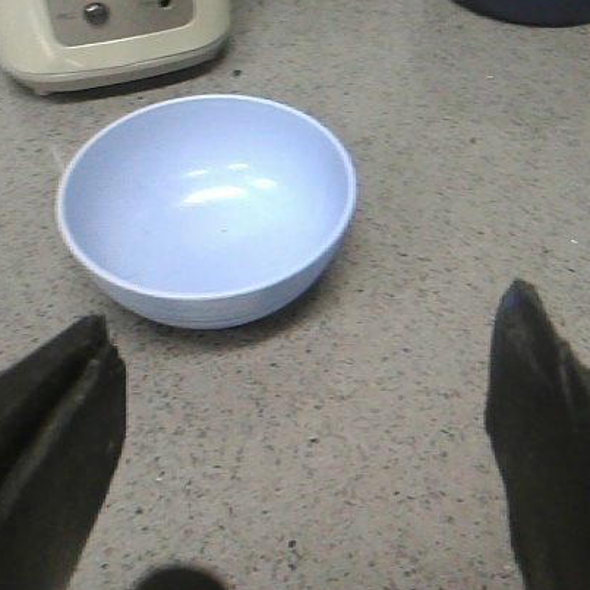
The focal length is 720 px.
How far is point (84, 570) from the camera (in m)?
0.263
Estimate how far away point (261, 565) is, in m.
0.266
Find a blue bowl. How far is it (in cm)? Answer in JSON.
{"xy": [205, 208], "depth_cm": 38.0}
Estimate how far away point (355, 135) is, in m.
0.441
